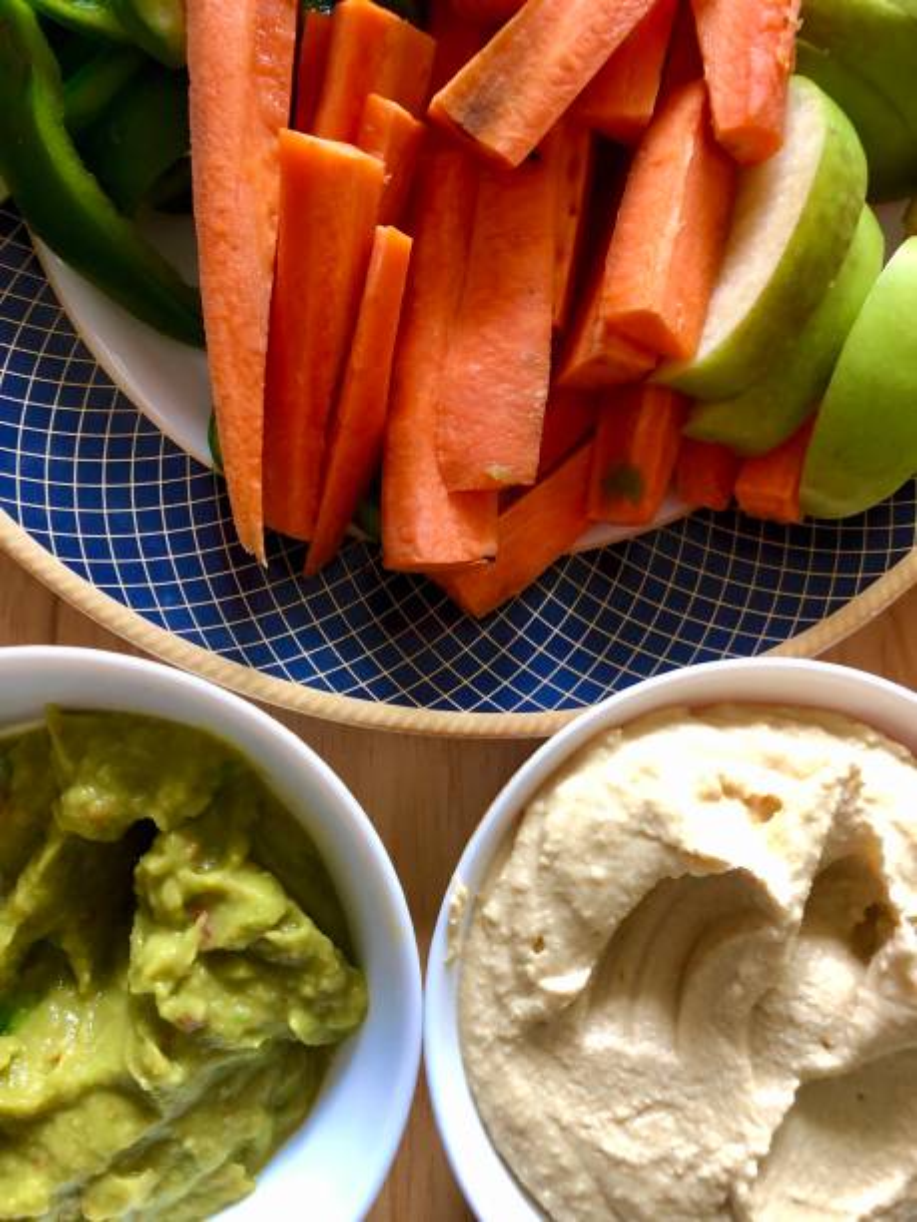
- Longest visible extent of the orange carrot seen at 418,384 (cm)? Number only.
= 8.2
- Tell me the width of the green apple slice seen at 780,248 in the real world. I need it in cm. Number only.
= 2.1
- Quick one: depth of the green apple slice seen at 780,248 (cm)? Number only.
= 41.5
